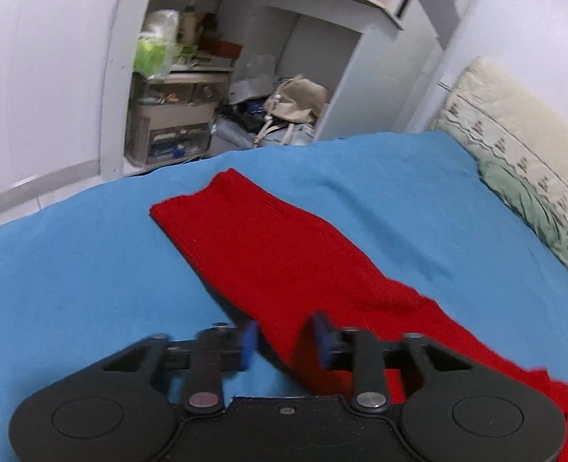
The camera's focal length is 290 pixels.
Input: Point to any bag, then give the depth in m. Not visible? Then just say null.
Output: 295,99, 0.71 m
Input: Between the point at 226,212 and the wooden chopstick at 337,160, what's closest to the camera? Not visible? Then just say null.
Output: null
